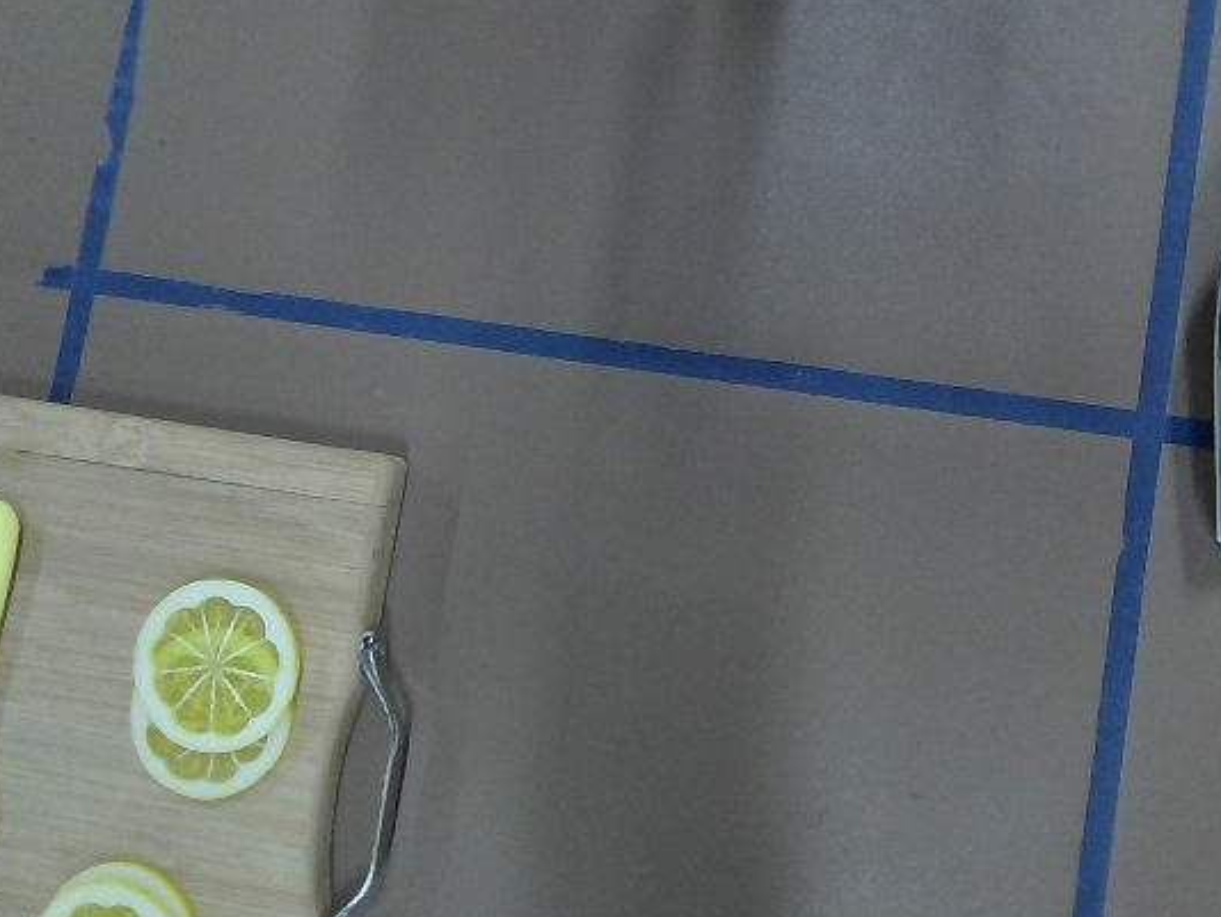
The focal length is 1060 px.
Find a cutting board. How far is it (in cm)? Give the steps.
Pixel: (138, 508)
Opposite edges: (189, 895), (194, 428)
Span in the image = √((194 - 189)² + (895 - 428)²) = 467 px
True span ≈ 16.4 cm
Depth = focal length × true span / span in the image = 1060 × 16.4 / 467 = 37.2 cm
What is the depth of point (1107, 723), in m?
0.366
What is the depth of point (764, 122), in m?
0.394
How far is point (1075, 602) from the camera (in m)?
0.370
